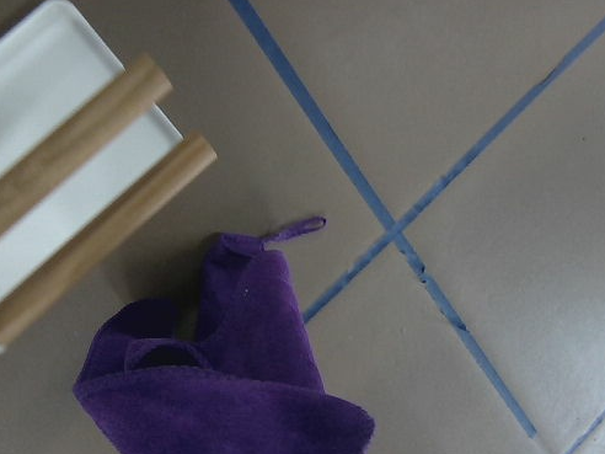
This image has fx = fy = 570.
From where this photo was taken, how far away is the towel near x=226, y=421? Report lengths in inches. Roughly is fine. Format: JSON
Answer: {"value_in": 9}
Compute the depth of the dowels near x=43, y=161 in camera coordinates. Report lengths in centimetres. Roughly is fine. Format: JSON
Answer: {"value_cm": 20}
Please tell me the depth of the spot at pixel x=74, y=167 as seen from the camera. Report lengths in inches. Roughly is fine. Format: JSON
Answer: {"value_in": 8}
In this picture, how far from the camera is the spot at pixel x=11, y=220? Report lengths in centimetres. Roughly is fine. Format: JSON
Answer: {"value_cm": 20}
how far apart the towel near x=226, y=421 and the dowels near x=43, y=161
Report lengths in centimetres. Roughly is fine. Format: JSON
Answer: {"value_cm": 12}
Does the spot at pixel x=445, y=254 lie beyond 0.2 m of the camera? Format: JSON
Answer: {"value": true}
